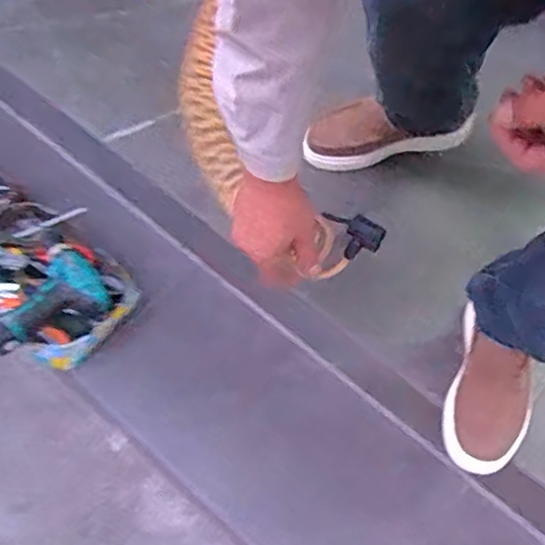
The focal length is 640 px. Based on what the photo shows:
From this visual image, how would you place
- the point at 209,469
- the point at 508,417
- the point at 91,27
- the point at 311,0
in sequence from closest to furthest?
1. the point at 311,0
2. the point at 508,417
3. the point at 209,469
4. the point at 91,27

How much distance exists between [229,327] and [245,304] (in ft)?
0.170

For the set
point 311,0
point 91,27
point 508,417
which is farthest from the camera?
point 91,27

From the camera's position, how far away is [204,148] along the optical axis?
3.425 feet

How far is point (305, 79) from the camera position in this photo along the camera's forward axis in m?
0.556

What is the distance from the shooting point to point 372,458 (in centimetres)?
101.7

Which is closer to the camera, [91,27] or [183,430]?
[183,430]

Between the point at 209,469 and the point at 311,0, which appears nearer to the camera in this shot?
the point at 311,0

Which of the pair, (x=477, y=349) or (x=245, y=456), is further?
(x=245, y=456)

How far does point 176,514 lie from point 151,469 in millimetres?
93

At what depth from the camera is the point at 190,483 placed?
1.036 m

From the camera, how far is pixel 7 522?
3.501 feet

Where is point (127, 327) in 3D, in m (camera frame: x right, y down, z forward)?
(-0.254, 0.096, 1.115)

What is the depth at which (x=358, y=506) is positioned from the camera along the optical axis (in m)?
0.976

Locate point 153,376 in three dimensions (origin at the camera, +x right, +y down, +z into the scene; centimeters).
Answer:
(-20.6, 18.1, 110.2)

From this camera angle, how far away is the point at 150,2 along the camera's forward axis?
4.732ft

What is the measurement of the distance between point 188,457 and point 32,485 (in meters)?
0.298

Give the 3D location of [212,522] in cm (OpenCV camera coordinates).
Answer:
(-10.6, 43.9, 109.5)

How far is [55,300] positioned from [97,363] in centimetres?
13.6

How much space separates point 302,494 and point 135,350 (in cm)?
37.8

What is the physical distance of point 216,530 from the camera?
108.9 centimetres

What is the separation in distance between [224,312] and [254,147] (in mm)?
591

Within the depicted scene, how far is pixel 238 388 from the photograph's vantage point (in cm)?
110.6
